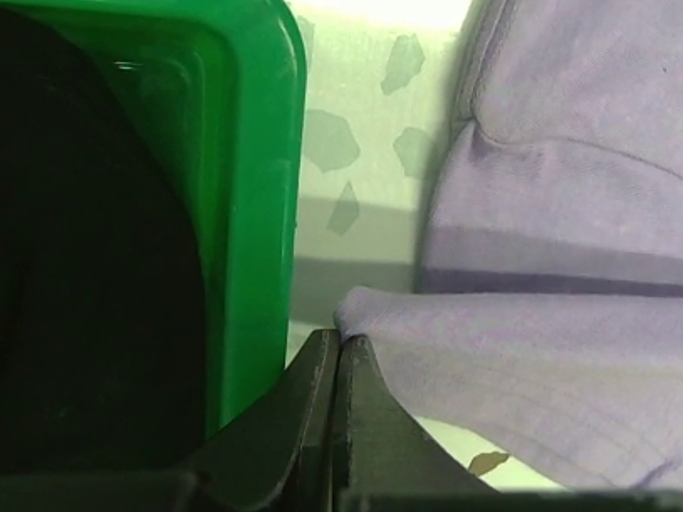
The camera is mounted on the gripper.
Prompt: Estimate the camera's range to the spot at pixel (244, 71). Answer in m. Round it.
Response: 0.11 m

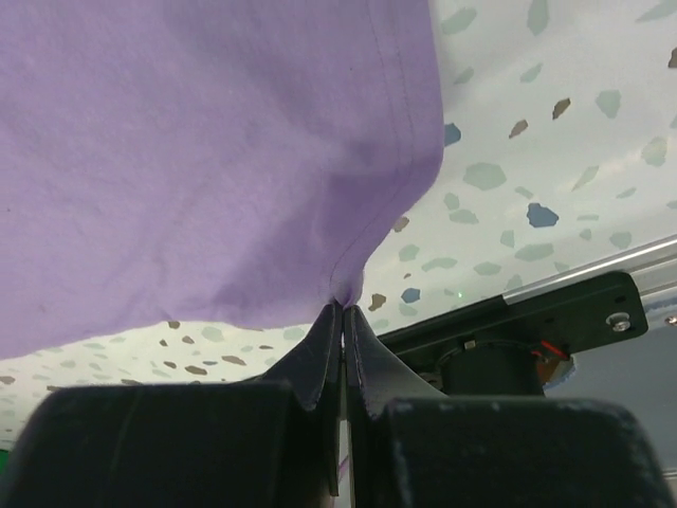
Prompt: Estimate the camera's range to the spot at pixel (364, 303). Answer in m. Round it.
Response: 0.27 m

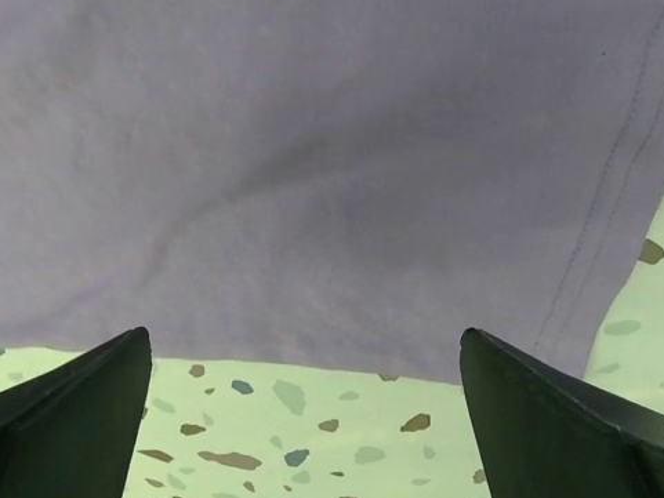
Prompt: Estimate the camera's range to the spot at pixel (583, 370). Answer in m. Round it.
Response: 0.21 m

